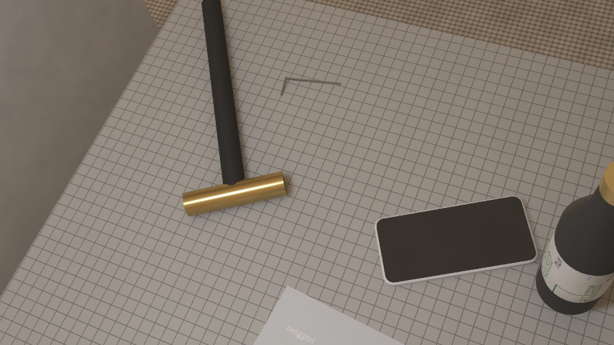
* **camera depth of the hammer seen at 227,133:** 78.1 cm
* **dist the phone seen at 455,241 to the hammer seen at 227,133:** 27.4 cm
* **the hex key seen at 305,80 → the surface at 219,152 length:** 13.8 cm
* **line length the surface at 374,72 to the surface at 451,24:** 118.6 cm
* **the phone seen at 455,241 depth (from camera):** 70.1 cm
